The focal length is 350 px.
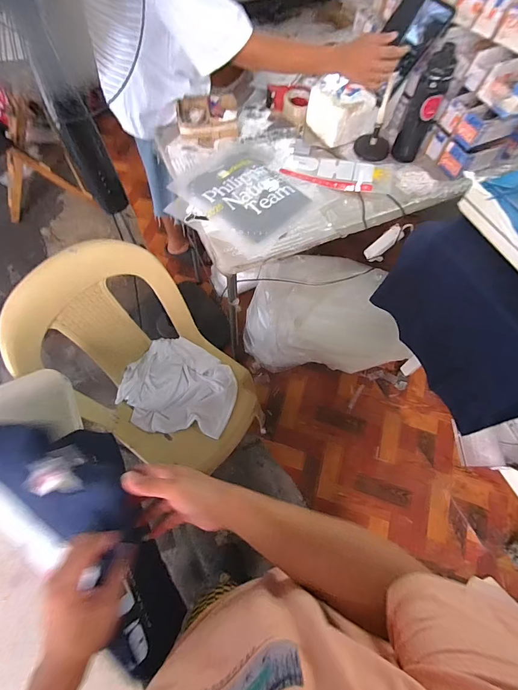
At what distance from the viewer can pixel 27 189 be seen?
210.1cm

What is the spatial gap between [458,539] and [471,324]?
0.964 m

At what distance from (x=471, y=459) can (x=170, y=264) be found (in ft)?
5.579

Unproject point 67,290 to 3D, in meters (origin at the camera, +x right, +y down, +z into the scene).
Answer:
(-0.465, -0.132, 0.842)

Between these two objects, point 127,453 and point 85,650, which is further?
point 127,453

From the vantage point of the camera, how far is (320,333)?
4.271 ft

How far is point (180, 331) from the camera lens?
111.2 centimetres

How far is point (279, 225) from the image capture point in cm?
93.7

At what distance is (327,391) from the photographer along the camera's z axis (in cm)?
155.1

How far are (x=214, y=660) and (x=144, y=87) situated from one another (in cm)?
133.6

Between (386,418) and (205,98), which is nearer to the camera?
(205,98)

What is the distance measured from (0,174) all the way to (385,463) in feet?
8.441

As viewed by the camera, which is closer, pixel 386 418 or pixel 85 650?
pixel 85 650

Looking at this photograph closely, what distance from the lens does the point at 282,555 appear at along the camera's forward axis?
0.395m

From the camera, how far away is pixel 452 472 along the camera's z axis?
1456 mm

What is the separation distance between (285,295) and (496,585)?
1.290 meters

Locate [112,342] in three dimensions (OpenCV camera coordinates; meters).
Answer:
(-0.429, -0.006, 1.021)

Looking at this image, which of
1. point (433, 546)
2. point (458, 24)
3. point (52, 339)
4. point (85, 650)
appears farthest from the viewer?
point (52, 339)

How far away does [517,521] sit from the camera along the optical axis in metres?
1.337

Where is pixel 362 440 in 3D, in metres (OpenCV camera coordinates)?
(0.434, 0.399, 1.452)

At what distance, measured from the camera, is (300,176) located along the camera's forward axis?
1055 millimetres

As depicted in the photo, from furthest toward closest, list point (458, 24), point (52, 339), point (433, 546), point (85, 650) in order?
point (52, 339) → point (433, 546) → point (458, 24) → point (85, 650)

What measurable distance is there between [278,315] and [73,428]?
0.787 meters
